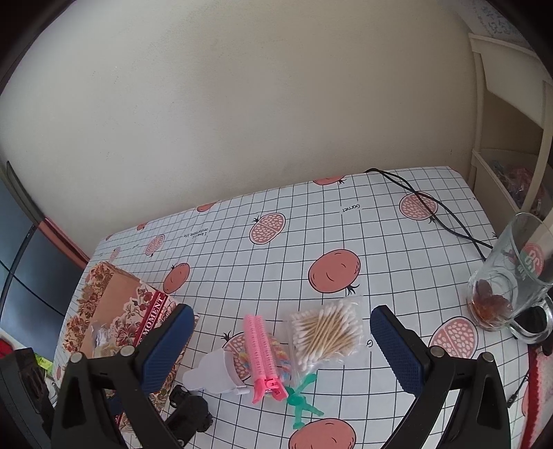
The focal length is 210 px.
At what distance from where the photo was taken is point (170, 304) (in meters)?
0.248

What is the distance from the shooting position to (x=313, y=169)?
451mm

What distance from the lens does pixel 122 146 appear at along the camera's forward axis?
1.407ft

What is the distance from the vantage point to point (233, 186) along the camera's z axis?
1.695 feet

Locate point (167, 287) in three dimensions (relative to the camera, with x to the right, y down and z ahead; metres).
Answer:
(-0.223, 0.092, 0.363)

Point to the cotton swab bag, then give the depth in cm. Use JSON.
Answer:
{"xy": [327, 333], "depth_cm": 20.1}

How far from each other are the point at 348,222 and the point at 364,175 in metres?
0.120

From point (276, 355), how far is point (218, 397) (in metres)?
0.111

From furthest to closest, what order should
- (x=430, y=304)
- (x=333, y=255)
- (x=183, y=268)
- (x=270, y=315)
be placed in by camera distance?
(x=183, y=268)
(x=333, y=255)
(x=270, y=315)
(x=430, y=304)

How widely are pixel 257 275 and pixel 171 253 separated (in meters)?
0.238

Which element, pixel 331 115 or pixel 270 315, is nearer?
pixel 270 315

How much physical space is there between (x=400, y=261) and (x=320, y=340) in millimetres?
147

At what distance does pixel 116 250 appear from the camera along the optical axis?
0.562 meters

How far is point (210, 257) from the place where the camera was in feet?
1.217

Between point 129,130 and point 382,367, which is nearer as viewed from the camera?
point 382,367

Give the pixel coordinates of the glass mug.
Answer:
(508,276)

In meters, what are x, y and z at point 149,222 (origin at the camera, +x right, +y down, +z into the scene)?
(-0.407, -0.057, 0.563)

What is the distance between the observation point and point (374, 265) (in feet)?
0.843

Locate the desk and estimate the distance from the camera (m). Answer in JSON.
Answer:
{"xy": [380, 242], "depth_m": 0.273}

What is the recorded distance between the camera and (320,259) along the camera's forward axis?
293 mm
